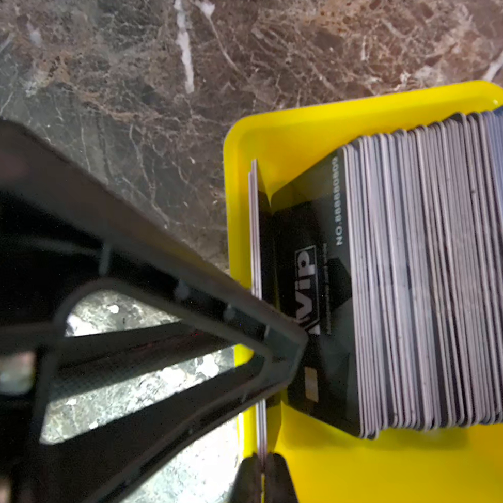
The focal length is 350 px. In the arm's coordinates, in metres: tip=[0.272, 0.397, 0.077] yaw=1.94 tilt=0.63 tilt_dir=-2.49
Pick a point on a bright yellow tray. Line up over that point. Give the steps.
Bright yellow tray: at (446, 484)
Spot straight below the gripper: (283, 416)
Error right in the image ≈ 0.059 m
Error up in the image ≈ -0.013 m
Image right, in the arm's axes = (cos(yaw), sin(yaw)) = (cos(1.94), sin(1.94)) = (-0.361, 0.933)
Image up, in the arm's axes = (-sin(yaw), cos(yaw)) = (-0.933, -0.361)
Move = error right · image right + error up · image up = 0.059 · (-0.361, 0.933) + (-0.013) · (-0.933, -0.361) = (-0.009, 0.060) m
New position = tip + move = (0.272, 0.397) + (-0.009, 0.060) = (0.263, 0.457) m
Distance to move = √((-0.009)² + 0.060²) = 0.061 m
Lined up before moving (within 0.02 m)? 0.061 ≥ 0.02, so no
